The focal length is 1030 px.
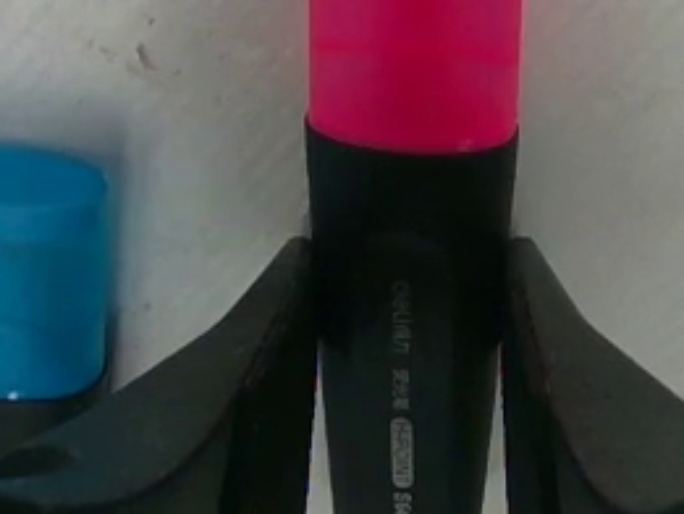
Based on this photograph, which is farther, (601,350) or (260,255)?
(260,255)

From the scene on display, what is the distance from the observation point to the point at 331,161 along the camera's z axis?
126 mm

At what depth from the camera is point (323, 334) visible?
0.464 feet

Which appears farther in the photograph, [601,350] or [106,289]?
[106,289]

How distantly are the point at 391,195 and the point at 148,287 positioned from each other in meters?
0.05

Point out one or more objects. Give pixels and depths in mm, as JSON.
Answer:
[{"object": "pink cap", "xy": [415, 9], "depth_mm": 112}, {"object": "blue-capped highlighter", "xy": [6, 268], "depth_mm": 139}]

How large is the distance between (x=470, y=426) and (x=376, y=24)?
62 millimetres

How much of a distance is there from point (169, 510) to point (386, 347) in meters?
0.07

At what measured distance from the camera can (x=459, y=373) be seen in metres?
0.14

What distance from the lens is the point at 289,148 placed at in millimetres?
143

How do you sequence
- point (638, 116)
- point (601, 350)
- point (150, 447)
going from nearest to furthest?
point (150, 447), point (601, 350), point (638, 116)

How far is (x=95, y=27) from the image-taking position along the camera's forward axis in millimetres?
135

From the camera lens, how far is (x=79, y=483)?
72 mm

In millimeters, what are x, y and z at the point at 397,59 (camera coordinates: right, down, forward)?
(6, -23, 115)

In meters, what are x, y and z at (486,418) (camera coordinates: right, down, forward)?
(0.021, 0.023, 0.149)

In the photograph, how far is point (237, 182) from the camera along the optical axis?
5.76 inches

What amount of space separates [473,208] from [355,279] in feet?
0.06

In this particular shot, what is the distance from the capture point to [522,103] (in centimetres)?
13.7
